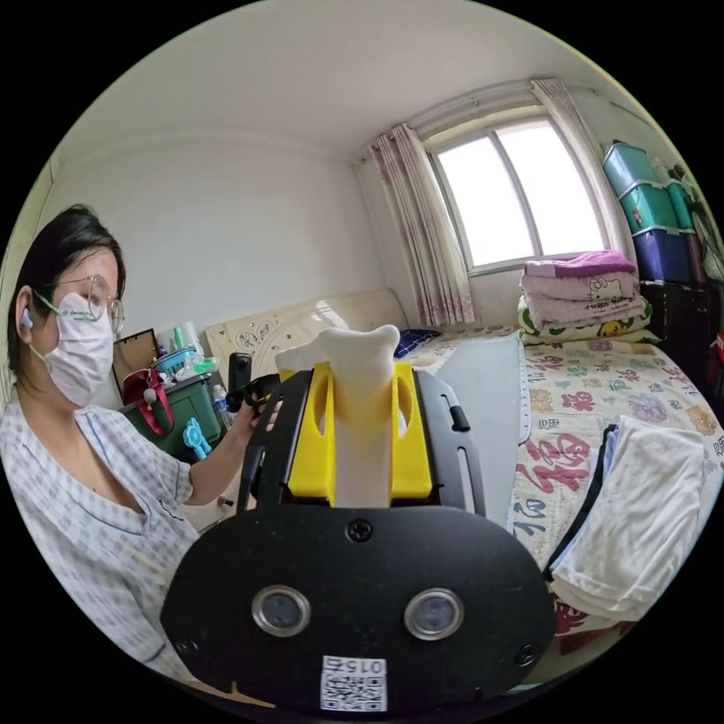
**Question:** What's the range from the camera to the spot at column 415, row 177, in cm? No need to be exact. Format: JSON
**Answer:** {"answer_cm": 174}

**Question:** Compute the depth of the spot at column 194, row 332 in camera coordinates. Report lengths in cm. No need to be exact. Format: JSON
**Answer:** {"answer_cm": 125}

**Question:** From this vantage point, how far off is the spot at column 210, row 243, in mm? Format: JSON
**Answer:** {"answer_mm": 1293}

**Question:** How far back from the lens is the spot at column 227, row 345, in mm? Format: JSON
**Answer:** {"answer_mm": 1356}

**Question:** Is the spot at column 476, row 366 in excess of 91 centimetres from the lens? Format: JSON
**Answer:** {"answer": true}

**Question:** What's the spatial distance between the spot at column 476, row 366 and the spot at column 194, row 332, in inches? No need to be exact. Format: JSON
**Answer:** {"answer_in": 75}

